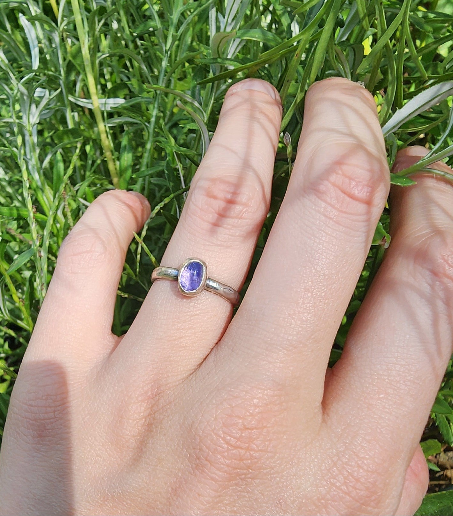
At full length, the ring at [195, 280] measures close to 2 cm.
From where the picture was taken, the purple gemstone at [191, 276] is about 16 cm away.
